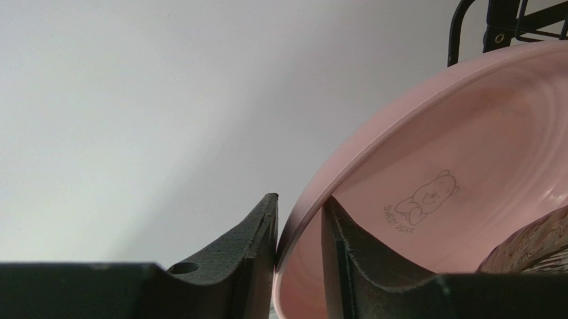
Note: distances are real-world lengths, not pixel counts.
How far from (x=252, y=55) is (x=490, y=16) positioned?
178 millimetres

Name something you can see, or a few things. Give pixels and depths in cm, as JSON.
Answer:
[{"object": "pink plate", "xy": [467, 149], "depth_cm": 17.1}]

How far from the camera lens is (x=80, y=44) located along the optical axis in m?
0.26

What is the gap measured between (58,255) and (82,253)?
0.077ft

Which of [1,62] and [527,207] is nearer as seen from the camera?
[527,207]

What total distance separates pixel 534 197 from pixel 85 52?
1.069ft

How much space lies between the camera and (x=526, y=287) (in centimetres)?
3.2

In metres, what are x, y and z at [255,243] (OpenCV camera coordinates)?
(-0.007, 0.022, 0.091)

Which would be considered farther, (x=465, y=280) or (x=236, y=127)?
(x=236, y=127)

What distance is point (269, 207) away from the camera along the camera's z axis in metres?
0.12

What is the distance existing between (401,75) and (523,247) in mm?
254

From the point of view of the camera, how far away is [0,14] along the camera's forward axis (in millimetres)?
240

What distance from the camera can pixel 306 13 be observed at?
279mm

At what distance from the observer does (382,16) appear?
0.963ft

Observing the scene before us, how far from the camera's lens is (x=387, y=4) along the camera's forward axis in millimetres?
288

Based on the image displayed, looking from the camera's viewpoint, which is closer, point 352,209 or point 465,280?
point 465,280

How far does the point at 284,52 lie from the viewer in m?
0.30

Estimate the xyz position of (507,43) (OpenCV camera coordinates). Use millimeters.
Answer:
(134, -70, 198)
